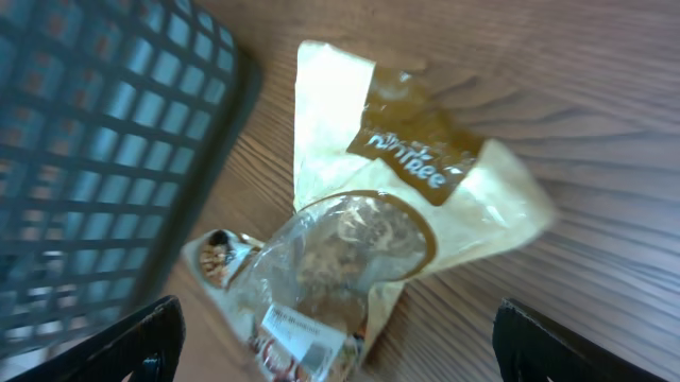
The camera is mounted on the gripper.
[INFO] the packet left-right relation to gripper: right
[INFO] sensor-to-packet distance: 18 cm
